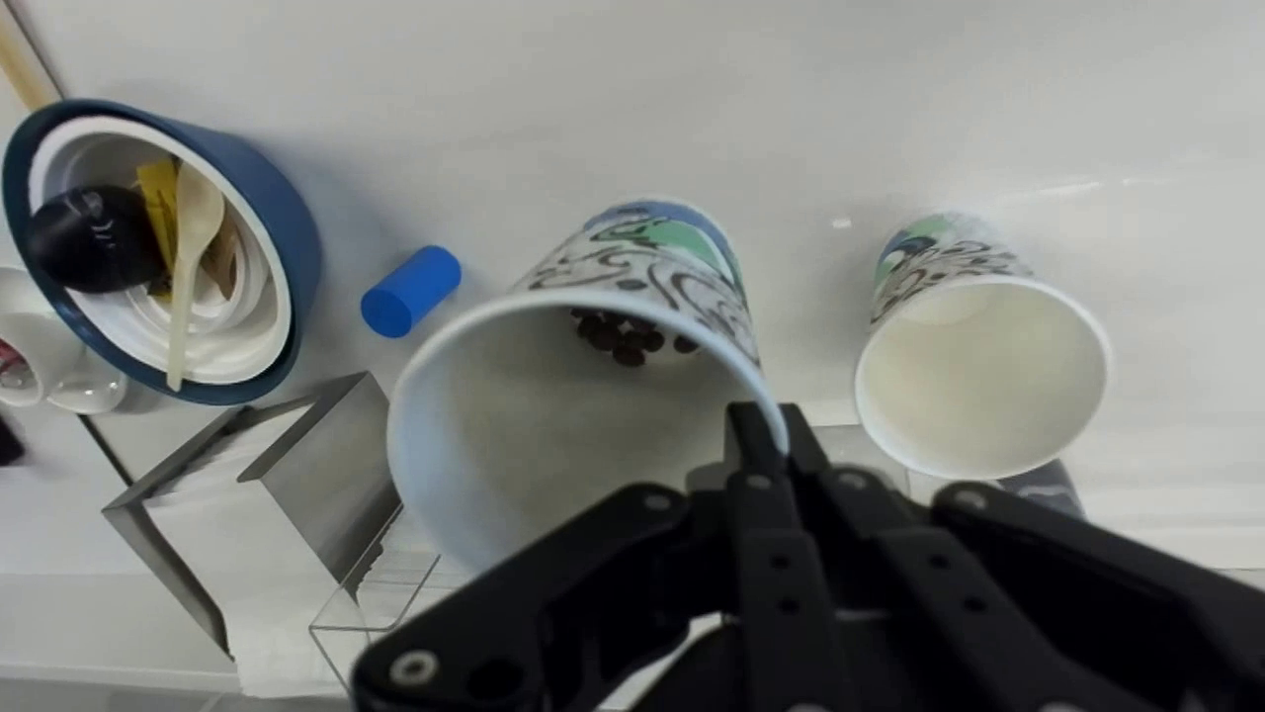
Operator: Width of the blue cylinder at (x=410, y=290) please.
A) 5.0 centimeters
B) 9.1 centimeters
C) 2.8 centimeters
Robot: C) 2.8 centimeters
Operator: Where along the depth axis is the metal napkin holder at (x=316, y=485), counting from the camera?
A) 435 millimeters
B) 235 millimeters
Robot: A) 435 millimeters
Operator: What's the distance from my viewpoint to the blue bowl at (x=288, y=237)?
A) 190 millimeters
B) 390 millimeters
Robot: B) 390 millimeters
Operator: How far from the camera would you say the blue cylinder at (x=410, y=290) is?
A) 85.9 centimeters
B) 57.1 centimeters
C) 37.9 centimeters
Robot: C) 37.9 centimeters
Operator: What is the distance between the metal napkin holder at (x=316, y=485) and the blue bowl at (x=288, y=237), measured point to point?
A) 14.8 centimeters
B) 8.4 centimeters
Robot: A) 14.8 centimeters
